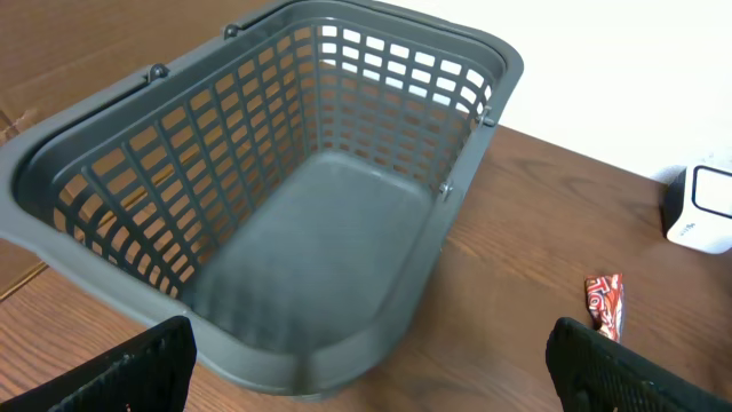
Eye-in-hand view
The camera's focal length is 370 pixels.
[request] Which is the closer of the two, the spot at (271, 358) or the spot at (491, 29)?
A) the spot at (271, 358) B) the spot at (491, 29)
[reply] A)
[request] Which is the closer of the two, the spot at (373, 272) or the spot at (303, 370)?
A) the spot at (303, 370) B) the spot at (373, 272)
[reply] A)
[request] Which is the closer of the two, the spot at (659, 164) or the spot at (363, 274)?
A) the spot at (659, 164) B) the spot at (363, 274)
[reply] B)
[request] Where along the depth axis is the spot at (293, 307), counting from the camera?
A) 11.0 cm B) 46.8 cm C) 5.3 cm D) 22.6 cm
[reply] B)
